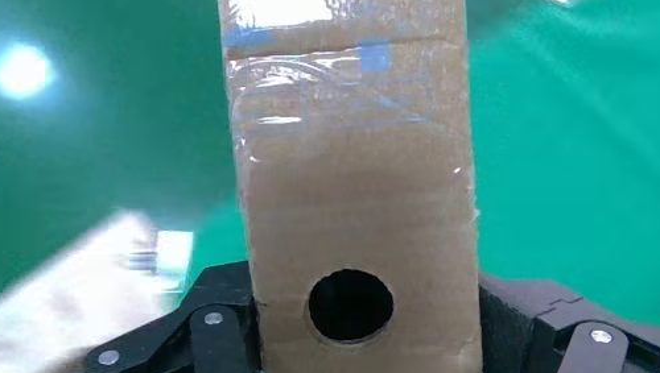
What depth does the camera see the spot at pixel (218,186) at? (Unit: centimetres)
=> Looks like 62 centimetres.
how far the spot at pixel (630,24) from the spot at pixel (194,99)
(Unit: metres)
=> It comes to 0.53 metres.
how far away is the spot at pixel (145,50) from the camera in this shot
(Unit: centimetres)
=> Looks like 67 centimetres.
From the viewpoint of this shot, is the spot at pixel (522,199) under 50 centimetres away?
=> no
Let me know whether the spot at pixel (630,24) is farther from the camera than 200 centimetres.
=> no
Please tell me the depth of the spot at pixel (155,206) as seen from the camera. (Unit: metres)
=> About 0.61 metres from the camera.
